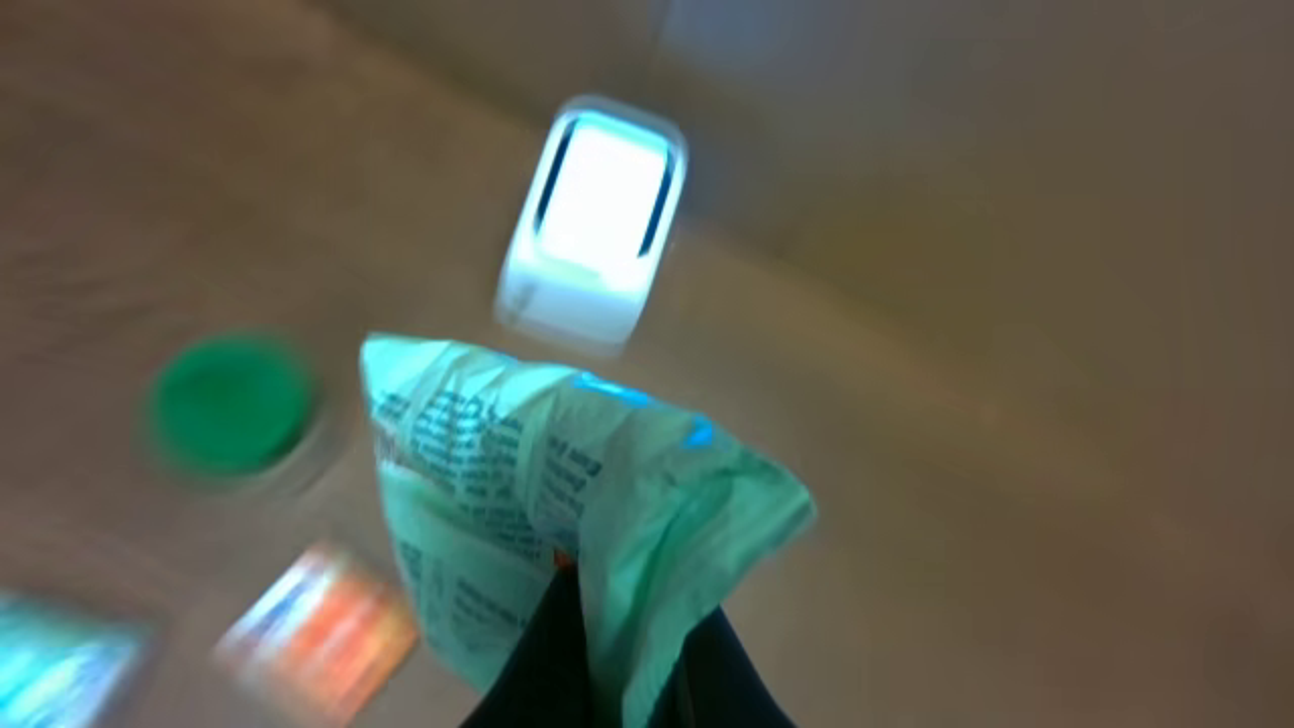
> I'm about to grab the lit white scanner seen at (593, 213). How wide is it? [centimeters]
Looks like 9.0 cm.
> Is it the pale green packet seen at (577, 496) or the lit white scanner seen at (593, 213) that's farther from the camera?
The lit white scanner.
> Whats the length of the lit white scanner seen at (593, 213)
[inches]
Approximately 6.2 in.
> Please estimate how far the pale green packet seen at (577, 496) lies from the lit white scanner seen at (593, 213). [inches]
Estimated: 13.1 in.
